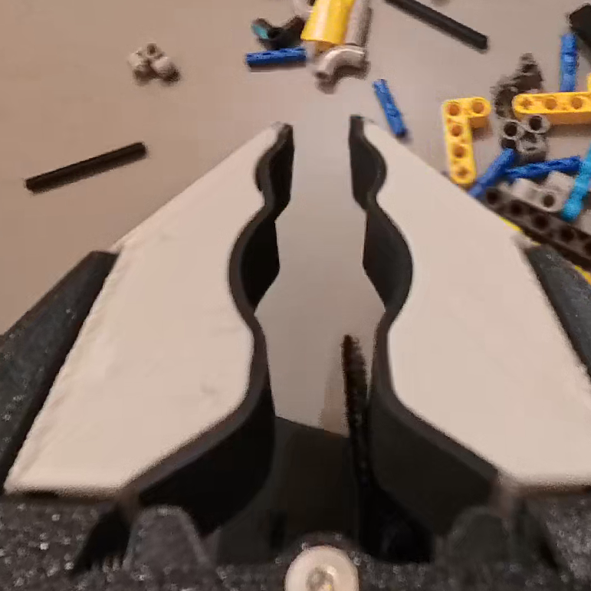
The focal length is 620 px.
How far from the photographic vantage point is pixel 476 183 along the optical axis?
191mm

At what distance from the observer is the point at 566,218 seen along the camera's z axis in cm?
18.2

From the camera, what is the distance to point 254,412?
0.074 meters

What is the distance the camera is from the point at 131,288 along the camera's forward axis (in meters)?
0.090

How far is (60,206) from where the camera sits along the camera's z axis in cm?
23.0

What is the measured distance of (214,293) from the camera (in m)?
0.088

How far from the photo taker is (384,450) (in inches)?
3.07

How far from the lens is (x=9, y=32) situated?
0.860ft
